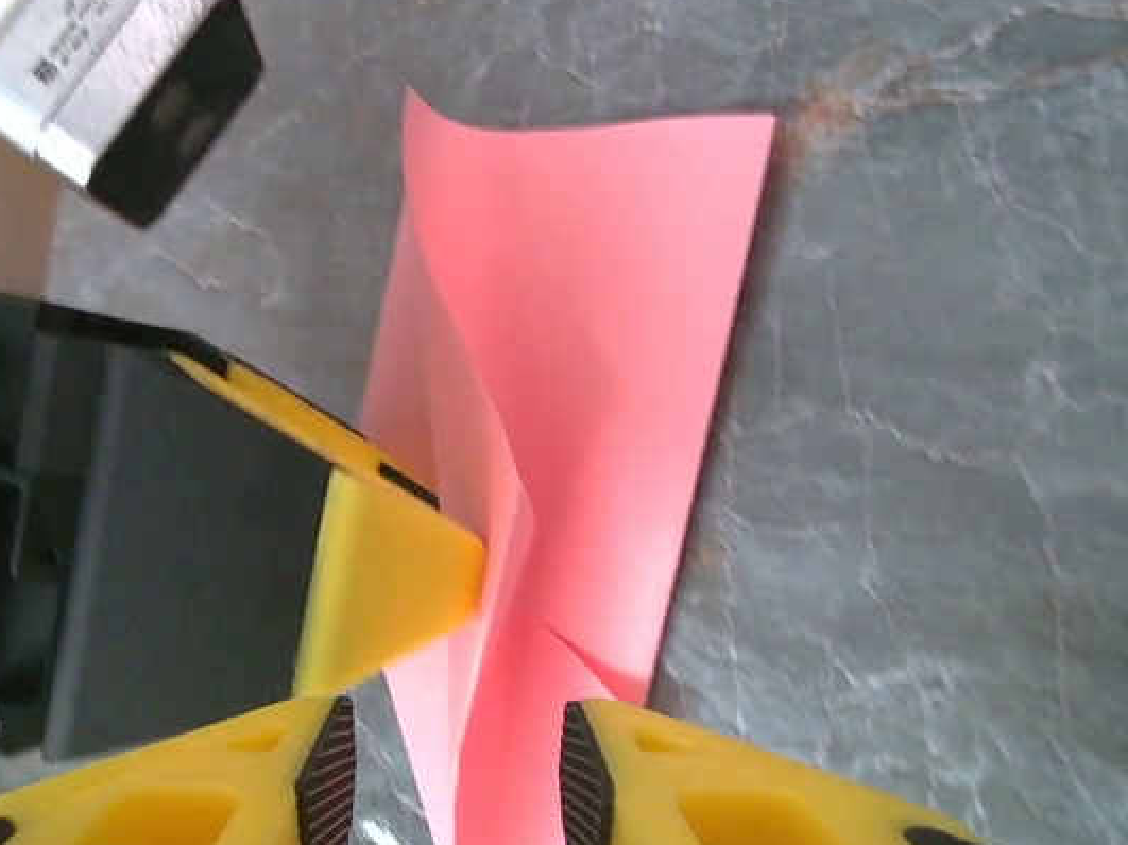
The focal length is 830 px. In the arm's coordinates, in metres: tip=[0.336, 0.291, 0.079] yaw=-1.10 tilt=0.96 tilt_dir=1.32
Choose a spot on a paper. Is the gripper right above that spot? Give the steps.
Paper: pixel (619, 345)
Spot straight below the gripper: (736, 668)
Error right in the picture ~ -0.021 m
Error up in the picture ~ 0.056 m
Picture right, in the arm's axes = (cos(yaw), sin(yaw)) = (cos(-1.10), sin(-1.10)) = (0.454, -0.891)
Picture up, in the arm's axes = (-sin(yaw), cos(yaw)) = (0.891, 0.454)
Move = error right * picture right + error up * picture up = -0.021 * (0.454, -0.891) + 0.056 * (0.891, 0.454) = (0.040, 0.044) m
Target = tip + move = (0.336, 0.291) + (0.040, 0.044) = (0.376, 0.335) m
Distance to move = sqrt(0.040**2 + 0.044**2) = 0.059 m
Lined up (within 0.02 m)? 0.059 >= 0.02, so no
